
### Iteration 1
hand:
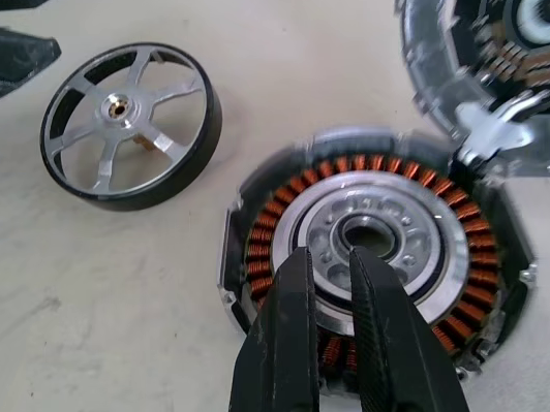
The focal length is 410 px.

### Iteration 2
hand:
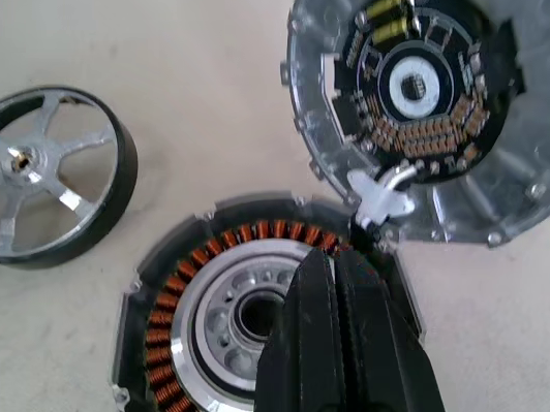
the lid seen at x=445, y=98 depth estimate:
101 millimeters.
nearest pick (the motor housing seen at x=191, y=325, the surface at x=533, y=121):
The surface at x=533, y=121.

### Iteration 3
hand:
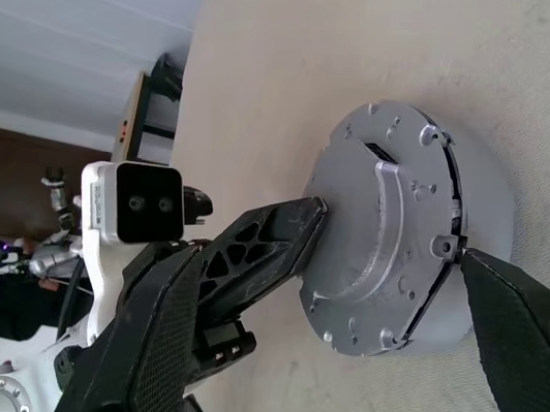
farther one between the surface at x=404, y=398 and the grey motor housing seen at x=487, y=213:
The surface at x=404, y=398.
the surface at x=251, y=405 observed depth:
261 millimeters.
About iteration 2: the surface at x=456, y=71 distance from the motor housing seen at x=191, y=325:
103 millimeters.
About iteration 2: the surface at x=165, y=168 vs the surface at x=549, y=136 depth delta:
125 millimeters.
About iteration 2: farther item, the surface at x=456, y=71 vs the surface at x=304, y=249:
The surface at x=304, y=249.
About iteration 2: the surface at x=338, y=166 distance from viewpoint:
136 millimeters.
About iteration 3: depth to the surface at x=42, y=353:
222 millimeters.
